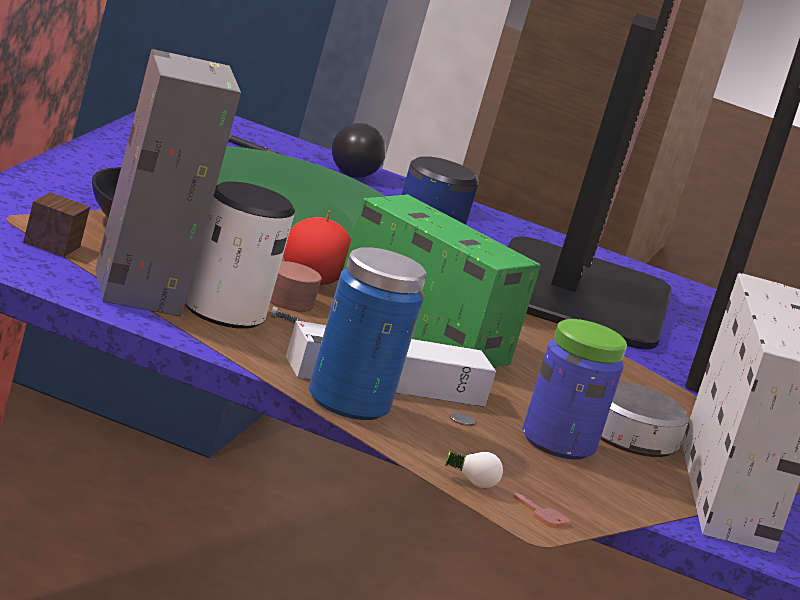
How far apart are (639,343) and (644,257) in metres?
2.78

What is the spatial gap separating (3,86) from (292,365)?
650 mm

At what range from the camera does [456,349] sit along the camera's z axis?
247.8 cm

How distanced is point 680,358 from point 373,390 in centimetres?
48.8

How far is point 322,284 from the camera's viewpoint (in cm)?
263.5

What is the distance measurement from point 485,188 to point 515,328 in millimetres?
2742

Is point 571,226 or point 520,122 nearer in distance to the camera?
point 571,226

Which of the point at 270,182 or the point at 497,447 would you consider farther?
the point at 270,182

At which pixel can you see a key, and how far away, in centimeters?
(544, 514), 226.6 centimeters

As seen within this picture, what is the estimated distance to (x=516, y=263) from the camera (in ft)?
8.32

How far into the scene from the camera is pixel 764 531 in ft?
7.63

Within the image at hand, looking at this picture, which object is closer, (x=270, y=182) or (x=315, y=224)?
(x=315, y=224)

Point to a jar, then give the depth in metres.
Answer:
(575, 389), 2.377 metres

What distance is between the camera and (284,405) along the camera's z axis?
2.38 metres

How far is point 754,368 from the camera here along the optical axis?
7.529 feet

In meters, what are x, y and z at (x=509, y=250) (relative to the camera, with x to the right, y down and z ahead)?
(0.097, -0.044, 2.566)

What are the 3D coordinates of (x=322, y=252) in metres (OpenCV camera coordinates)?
(-0.070, -0.043, 2.610)

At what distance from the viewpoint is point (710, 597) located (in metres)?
4.10

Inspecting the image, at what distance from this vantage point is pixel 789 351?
90.26 inches
